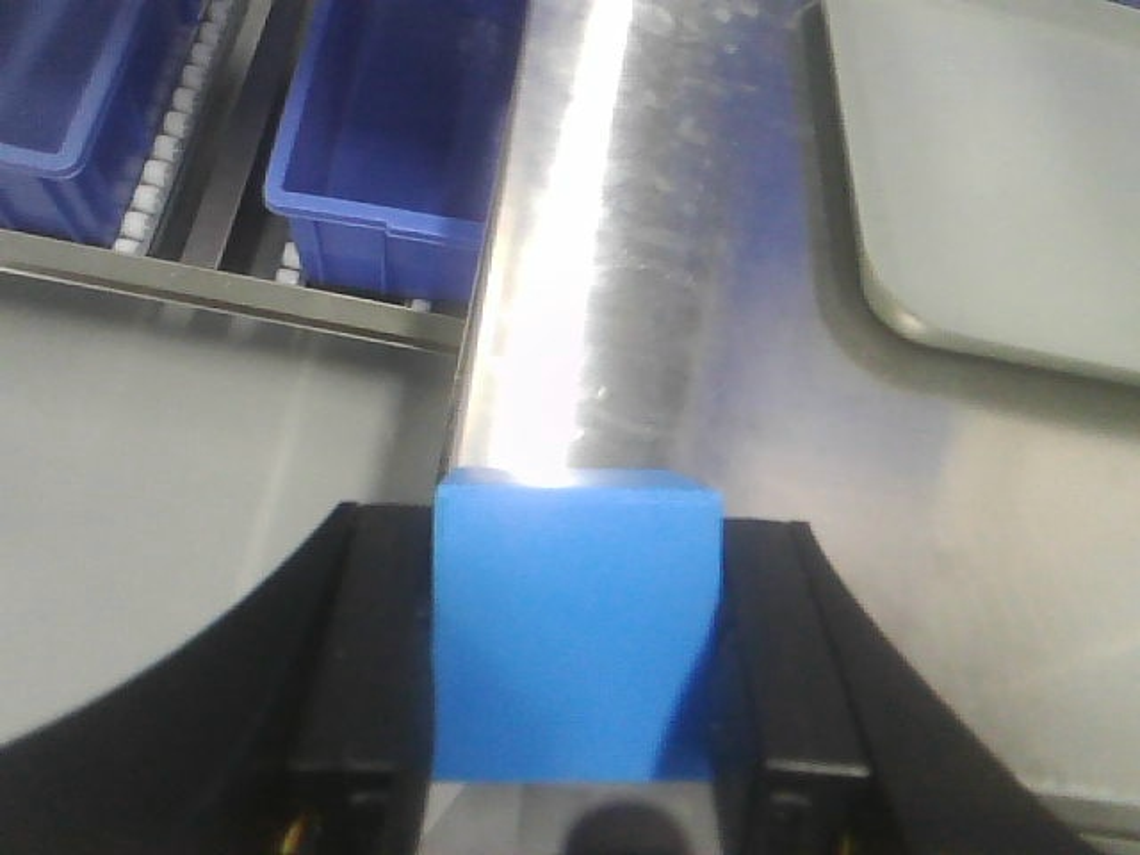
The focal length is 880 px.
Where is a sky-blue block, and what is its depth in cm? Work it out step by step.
Location: (579, 624)
Endpoints: (578, 485), (578, 782)
Size in the image = 782 - 485 = 297 px
True size ~ 3.5 cm
Distance = focal length * true size / size in the image = 880 * 3.5 / 297 = 10.4 cm
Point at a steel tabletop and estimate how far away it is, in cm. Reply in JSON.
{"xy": [713, 268], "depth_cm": 31.7}
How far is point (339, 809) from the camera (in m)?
0.073
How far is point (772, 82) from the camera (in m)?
0.382
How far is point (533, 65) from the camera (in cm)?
35.9
